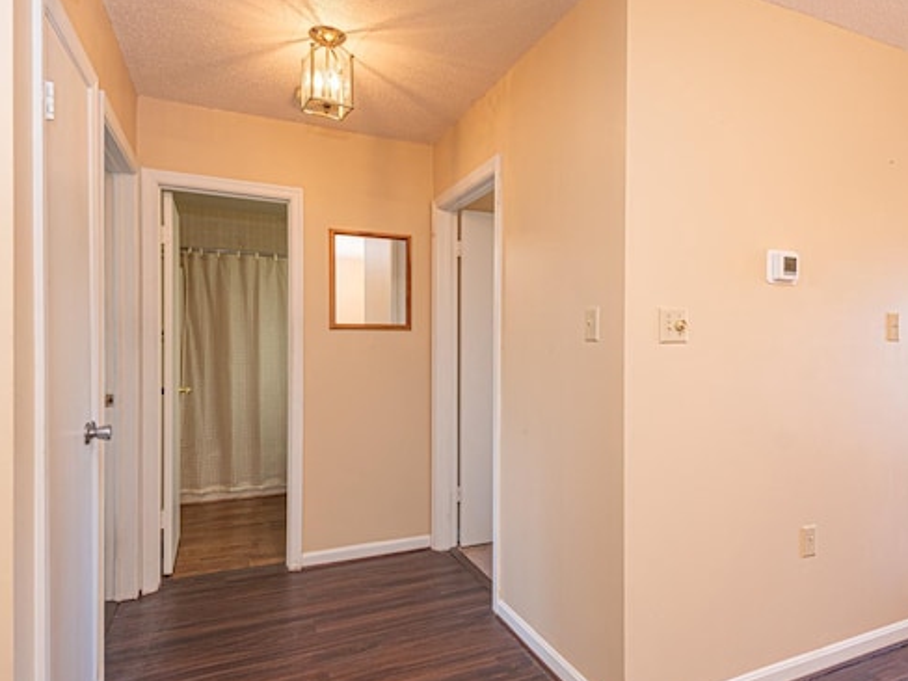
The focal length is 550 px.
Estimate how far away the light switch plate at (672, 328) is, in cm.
176.2
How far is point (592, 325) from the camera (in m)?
1.850
